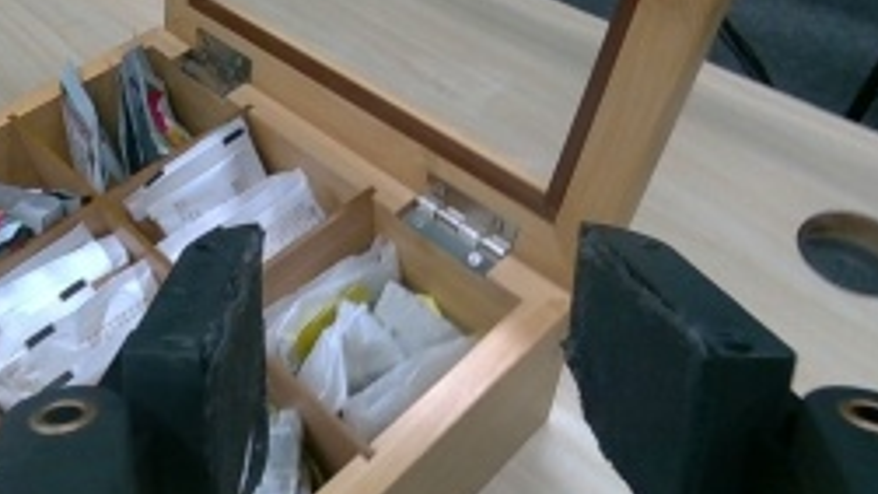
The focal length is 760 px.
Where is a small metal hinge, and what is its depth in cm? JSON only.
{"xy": [459, 222], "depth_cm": 25.6}
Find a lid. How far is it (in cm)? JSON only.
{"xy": [480, 85], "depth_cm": 24.8}
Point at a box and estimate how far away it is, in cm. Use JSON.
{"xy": [407, 159], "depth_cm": 26.8}
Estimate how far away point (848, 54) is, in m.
1.434
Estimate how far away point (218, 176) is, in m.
0.295
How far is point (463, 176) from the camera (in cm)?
25.4
